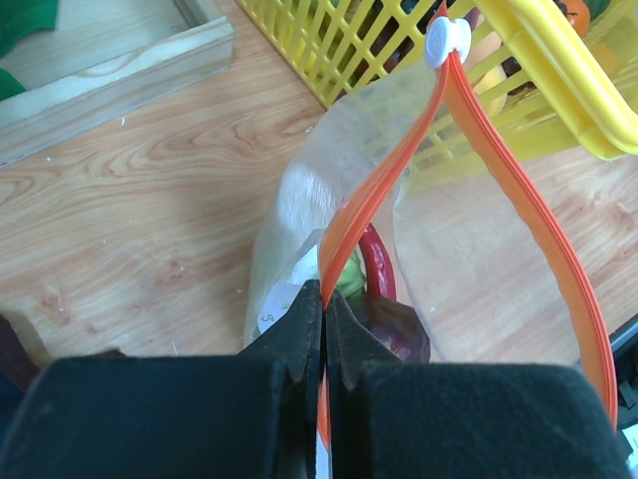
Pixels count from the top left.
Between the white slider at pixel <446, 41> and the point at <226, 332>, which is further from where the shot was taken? the point at <226, 332>
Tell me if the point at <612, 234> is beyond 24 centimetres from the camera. yes
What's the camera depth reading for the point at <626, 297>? 48.9 centimetres
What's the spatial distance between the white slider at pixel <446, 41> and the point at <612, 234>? 50.6 centimetres
